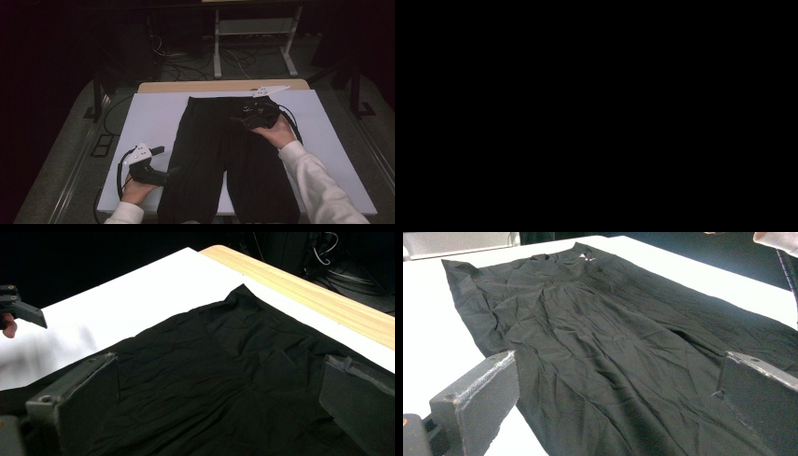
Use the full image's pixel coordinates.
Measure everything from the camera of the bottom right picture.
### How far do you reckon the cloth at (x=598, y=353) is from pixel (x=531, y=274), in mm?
Close to 209mm.

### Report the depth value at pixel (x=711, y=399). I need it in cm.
Estimated at 19.6cm.

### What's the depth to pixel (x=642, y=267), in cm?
46.0cm or so.

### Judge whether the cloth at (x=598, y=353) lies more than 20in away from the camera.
No

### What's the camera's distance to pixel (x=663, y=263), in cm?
Roughly 49.9cm.

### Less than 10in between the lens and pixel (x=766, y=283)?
No

